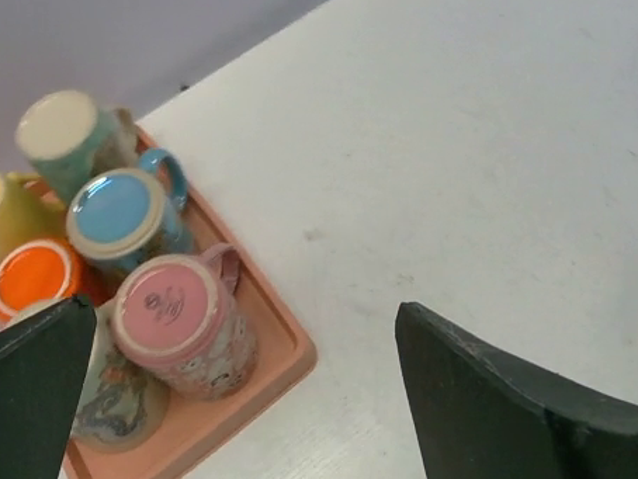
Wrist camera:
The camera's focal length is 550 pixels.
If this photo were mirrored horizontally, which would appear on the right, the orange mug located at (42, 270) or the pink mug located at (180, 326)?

the orange mug

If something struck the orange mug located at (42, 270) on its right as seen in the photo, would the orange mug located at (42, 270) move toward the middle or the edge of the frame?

the edge

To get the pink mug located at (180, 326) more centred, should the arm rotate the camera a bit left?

yes

